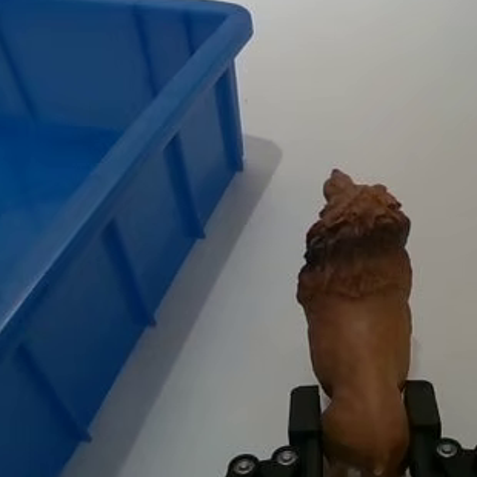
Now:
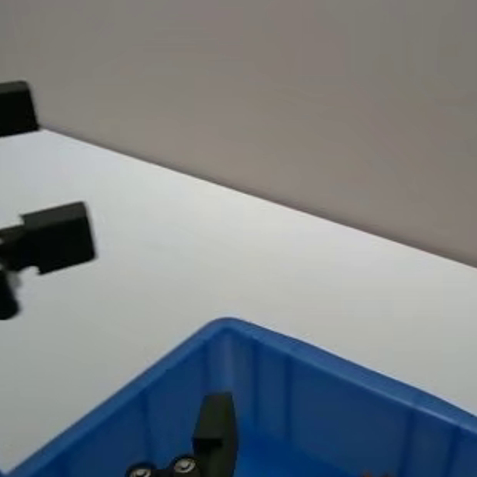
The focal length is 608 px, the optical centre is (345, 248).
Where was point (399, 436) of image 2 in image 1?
[134, 51]
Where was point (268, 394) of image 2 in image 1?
out of view
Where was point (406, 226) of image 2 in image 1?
out of view
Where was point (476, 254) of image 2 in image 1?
out of view
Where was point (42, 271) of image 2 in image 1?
out of view
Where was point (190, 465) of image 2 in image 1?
on the gripper
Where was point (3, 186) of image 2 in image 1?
out of view
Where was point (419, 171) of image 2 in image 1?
out of view
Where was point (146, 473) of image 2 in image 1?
on the gripper
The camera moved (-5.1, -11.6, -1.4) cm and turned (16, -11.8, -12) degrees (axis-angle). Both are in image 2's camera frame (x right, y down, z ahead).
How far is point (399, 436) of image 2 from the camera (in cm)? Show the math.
Match in image 1: (134, 51)
Lens distortion: small
Corrected for the turn = (134, 51) rotated by (-16, 11.8, 12) degrees = (298, 208)
Disparity in y = 208 - 436 = -228 px
Pixels from centre = 208 - 248 = -40 px
Depth = (focal length * move down - pixels from centre * move ahead) / disparity = (608 * (-11.6) - (-40) * (-1.4)) / (-228) = (-7052.8 - 56) / (-228) = -7108.8 / (-228) = 31.2 cm
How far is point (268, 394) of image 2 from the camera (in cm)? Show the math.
Match in image 1: out of view, so can't triangulate
Depth ~ 34.9 cm
